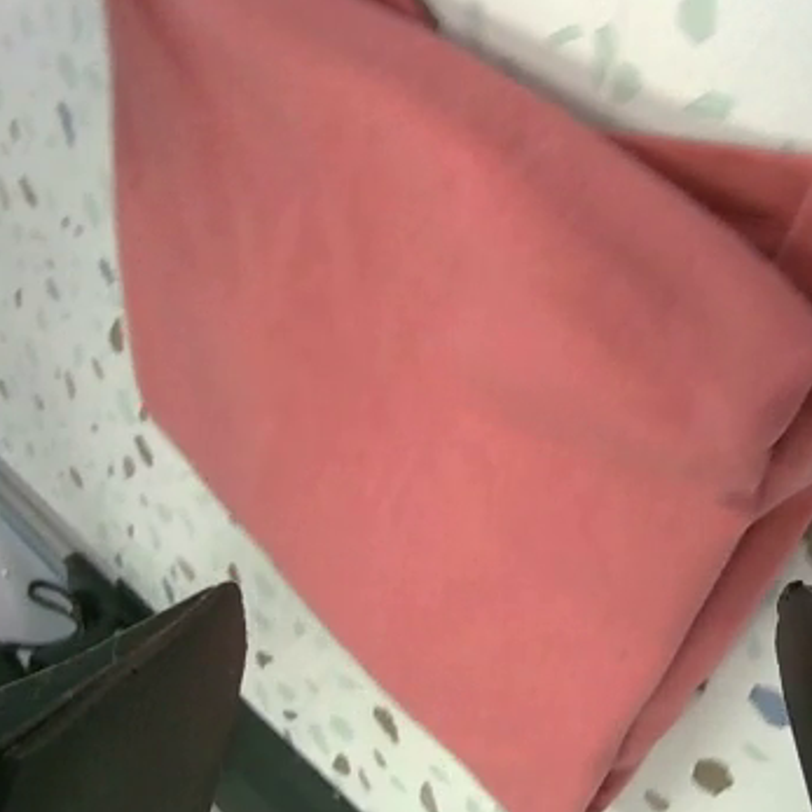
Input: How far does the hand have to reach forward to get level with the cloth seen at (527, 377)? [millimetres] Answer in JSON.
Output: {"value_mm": 93}
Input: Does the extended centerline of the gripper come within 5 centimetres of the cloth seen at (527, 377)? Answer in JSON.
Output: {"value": true}
